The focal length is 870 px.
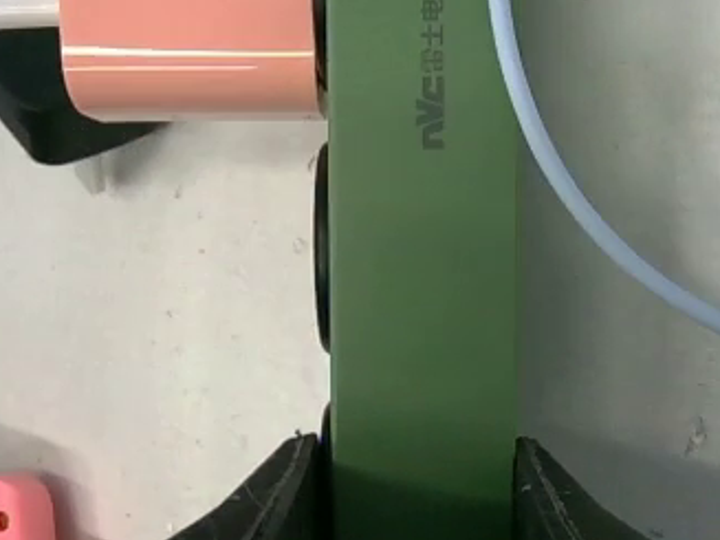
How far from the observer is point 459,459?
0.13 m

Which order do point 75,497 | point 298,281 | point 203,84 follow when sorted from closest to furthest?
point 203,84
point 298,281
point 75,497

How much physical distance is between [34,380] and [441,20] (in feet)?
0.62

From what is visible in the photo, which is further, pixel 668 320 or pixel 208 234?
pixel 208 234

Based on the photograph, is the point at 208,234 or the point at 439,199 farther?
the point at 208,234

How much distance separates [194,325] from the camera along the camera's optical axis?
0.22 metres

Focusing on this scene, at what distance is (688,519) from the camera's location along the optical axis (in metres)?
0.15

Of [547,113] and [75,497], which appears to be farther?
[75,497]

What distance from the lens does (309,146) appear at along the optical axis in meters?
0.20

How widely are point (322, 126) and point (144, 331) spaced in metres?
0.08

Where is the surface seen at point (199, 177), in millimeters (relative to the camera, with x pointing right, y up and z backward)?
(-39, 22, -221)

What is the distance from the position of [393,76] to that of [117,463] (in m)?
0.16

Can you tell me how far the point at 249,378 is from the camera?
21.2 cm

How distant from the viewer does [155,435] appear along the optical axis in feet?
0.77

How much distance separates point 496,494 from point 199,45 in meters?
0.09

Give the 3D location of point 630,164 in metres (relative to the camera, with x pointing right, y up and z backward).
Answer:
(0.049, 0.019, -0.155)

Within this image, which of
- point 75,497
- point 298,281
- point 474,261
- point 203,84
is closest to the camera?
point 474,261

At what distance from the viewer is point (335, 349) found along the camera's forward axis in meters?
0.13

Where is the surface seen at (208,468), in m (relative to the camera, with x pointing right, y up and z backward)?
(-0.039, -0.051, -0.222)

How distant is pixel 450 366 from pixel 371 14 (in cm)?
5.2

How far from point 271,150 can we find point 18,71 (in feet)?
0.18

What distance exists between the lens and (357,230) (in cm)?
12.9

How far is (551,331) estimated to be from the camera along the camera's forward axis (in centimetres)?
16.4
